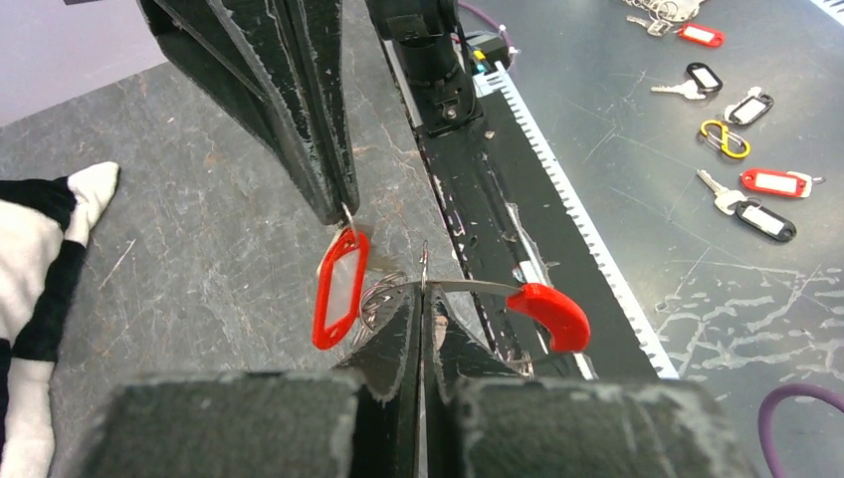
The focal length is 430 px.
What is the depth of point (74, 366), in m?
0.46
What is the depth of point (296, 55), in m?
0.10
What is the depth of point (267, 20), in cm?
9.6
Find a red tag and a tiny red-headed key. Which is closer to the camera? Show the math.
Red tag: pixel (693, 32), depth ~ 48.3 cm
Tiny red-headed key: pixel (768, 181), depth ~ 38.5 cm
Comparison: 38.5 < 48.3
Closer: tiny red-headed key
